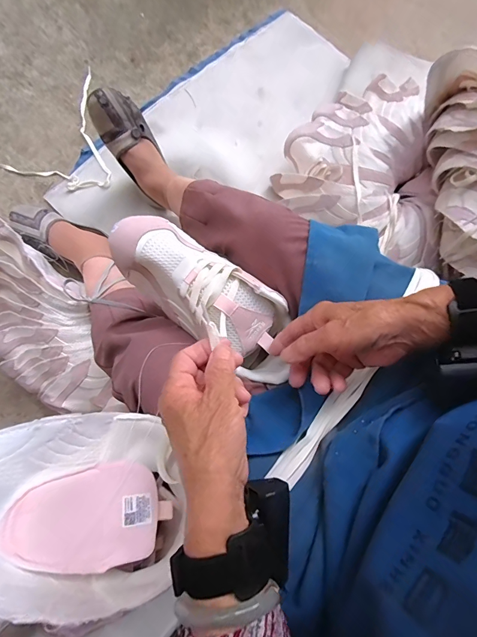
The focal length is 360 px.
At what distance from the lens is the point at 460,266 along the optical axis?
0.586 metres

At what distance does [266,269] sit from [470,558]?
296 millimetres

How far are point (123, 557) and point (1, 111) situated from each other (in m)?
0.964

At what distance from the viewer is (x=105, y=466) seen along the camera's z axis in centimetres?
33.8

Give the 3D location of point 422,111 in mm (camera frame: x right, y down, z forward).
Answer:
(351, -395, 693)

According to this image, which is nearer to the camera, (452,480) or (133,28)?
(452,480)

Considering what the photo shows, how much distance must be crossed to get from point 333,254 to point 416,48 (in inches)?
36.61

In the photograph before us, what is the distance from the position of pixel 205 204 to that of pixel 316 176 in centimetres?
26.8

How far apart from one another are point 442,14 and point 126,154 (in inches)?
37.75

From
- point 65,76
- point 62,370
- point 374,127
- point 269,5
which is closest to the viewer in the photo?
point 62,370

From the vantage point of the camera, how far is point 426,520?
24.7 cm

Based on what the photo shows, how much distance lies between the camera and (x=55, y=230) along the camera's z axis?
670mm

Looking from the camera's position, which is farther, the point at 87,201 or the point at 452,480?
the point at 87,201

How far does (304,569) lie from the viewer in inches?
12.78

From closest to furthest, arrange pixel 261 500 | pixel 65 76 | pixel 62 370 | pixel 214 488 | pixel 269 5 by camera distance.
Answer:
pixel 214 488 < pixel 261 500 < pixel 62 370 < pixel 65 76 < pixel 269 5

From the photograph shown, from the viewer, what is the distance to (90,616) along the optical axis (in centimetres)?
24.5

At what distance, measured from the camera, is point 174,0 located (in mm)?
919

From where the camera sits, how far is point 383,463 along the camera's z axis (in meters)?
0.316

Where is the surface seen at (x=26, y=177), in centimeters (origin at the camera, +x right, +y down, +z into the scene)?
(-46.3, -30.8, 79.2)

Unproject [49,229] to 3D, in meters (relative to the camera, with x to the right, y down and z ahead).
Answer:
(-0.349, -0.164, 0.670)

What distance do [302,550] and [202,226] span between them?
430mm

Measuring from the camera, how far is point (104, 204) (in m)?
0.766

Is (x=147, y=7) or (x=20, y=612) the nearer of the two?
(x=20, y=612)
